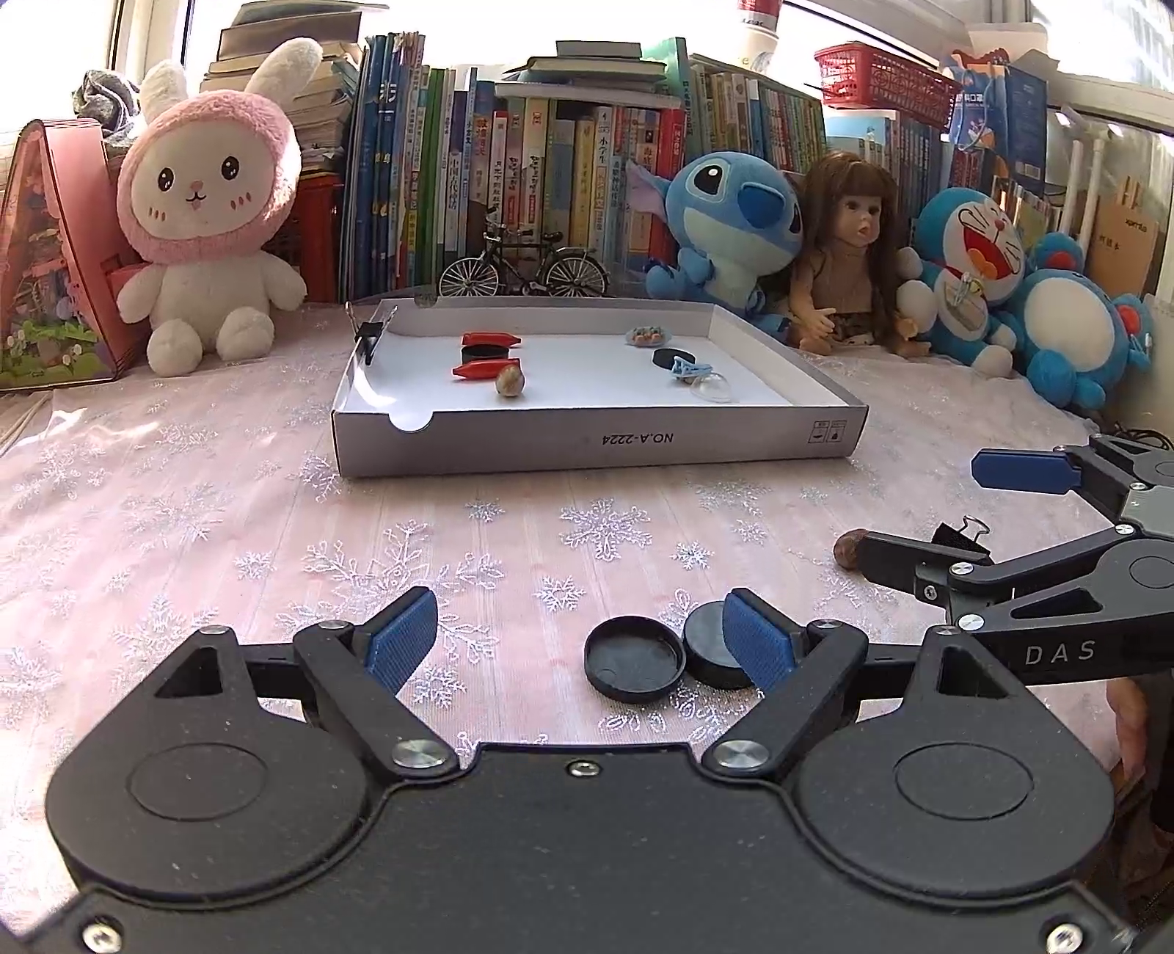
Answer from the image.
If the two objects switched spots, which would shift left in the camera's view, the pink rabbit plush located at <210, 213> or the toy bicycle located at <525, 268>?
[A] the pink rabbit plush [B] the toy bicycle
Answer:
B
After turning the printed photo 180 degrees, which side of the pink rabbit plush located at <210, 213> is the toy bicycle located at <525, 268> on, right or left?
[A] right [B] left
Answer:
B
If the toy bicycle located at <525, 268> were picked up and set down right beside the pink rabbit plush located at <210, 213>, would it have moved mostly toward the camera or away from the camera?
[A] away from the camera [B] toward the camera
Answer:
B
